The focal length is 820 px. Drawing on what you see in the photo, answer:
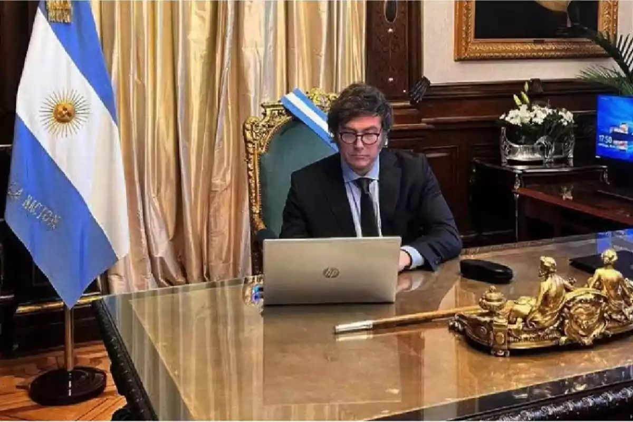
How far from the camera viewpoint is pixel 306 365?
151 cm

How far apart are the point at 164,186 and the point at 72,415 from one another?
120 cm

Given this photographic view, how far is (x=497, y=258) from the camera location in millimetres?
2254

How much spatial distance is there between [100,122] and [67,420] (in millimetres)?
1136

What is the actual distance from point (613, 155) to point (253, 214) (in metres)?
1.97

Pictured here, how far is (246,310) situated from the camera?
6.07ft

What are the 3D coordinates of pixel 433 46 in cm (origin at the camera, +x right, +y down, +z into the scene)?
(63, -88, 440)

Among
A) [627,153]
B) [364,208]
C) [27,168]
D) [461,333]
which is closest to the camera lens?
[461,333]

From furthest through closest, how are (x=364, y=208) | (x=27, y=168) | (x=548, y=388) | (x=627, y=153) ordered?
(x=627, y=153) → (x=27, y=168) → (x=364, y=208) → (x=548, y=388)

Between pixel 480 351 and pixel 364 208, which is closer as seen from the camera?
pixel 480 351

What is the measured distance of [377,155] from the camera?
249 cm

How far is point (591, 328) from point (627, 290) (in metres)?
0.15

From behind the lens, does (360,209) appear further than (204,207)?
No

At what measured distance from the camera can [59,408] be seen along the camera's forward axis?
123 inches

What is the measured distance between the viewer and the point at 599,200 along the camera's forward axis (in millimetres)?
3445

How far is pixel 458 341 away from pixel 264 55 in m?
2.51

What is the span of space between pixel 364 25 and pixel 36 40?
1.67 meters

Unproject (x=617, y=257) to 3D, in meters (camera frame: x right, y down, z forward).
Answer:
(0.79, 0.12, 2.14)

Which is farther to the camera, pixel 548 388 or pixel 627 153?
pixel 627 153

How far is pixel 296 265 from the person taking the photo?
1.76m

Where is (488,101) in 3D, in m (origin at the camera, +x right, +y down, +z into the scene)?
(0.97, -0.61, 4.59)

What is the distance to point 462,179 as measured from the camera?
462cm

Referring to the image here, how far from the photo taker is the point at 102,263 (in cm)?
326
